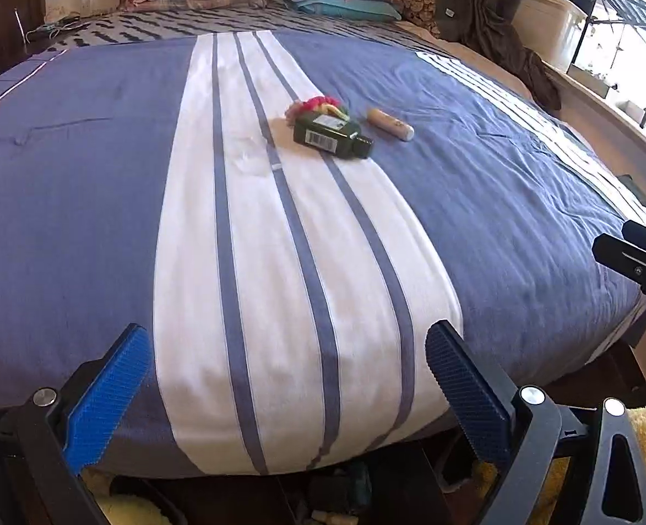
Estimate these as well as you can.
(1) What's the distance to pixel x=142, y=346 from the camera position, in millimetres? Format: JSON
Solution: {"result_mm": 100}
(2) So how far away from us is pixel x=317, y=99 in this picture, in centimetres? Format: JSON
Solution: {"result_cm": 35}
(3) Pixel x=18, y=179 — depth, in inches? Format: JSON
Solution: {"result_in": 9}
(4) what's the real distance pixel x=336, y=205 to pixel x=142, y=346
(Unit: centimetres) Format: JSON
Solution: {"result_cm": 20}
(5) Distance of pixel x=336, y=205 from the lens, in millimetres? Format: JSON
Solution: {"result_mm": 268}
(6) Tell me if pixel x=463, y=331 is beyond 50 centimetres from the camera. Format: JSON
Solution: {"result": false}
